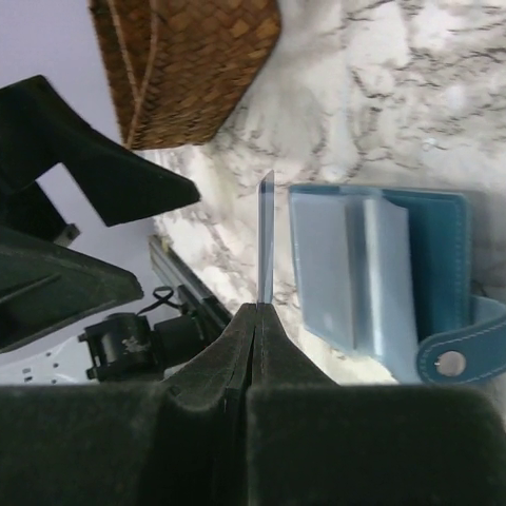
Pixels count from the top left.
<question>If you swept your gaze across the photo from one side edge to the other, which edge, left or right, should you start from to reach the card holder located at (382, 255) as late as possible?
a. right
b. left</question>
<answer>b</answer>
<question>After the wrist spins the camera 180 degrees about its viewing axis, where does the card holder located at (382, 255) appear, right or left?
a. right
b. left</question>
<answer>b</answer>
